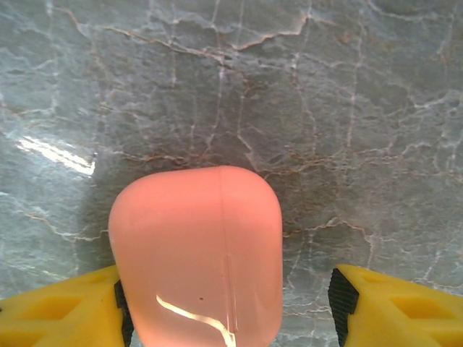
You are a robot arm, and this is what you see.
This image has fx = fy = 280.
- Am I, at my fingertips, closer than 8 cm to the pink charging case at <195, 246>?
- Yes
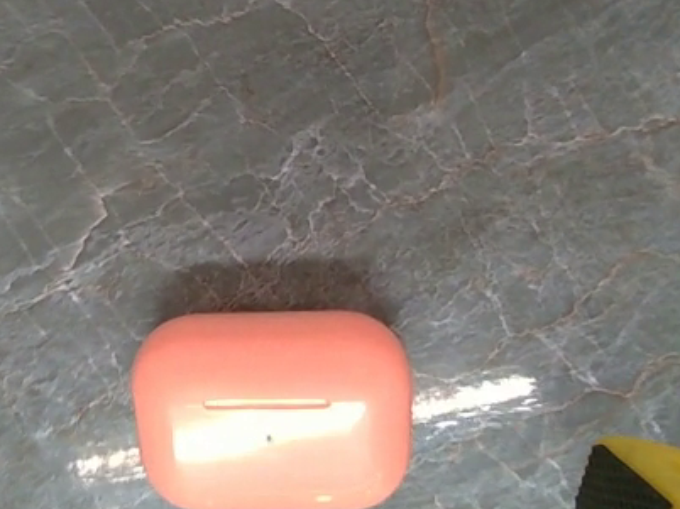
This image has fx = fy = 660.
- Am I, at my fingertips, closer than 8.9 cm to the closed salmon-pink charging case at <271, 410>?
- Yes
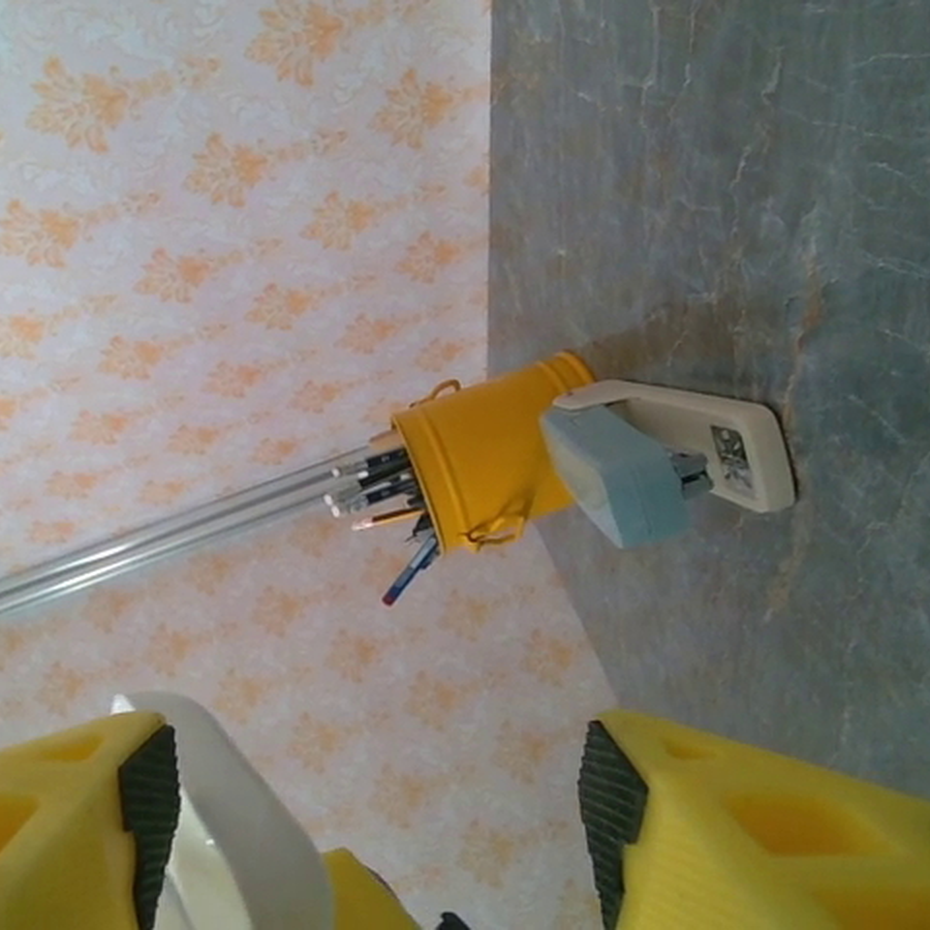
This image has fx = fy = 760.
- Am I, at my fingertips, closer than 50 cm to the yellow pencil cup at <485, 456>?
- Yes
